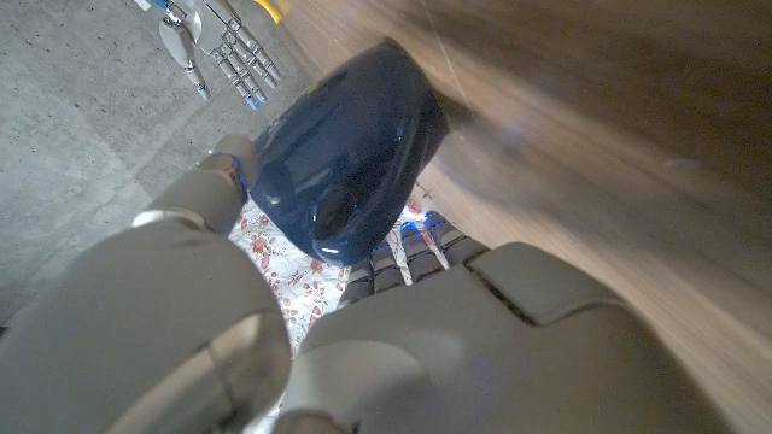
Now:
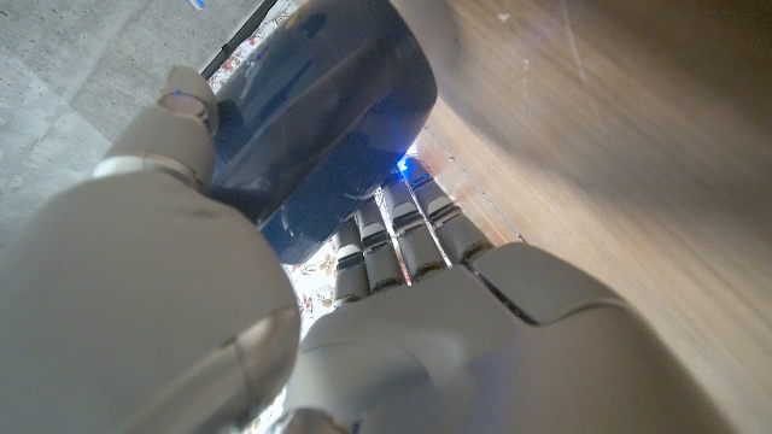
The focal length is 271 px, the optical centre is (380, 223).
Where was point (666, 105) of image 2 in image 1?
[539, 187]
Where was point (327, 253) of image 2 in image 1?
hidden
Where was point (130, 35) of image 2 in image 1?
[193, 124]
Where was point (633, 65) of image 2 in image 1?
[520, 166]
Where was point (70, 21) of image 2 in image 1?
[151, 115]
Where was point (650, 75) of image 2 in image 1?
[527, 172]
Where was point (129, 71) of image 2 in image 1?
[186, 151]
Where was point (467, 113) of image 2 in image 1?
[455, 188]
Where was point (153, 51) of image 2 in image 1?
[208, 136]
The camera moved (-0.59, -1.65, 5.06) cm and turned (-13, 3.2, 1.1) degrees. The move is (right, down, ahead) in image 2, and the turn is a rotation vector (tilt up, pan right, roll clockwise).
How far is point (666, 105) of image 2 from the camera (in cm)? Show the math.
In image 1: (539, 187)
Lens distortion: small, but non-square pixels can throw off triangulation
Depth by eye ~ 6.5 cm
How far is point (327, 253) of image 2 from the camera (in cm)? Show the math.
In image 1: hidden, so can't triangulate
Depth by eye ~ 64.8 cm
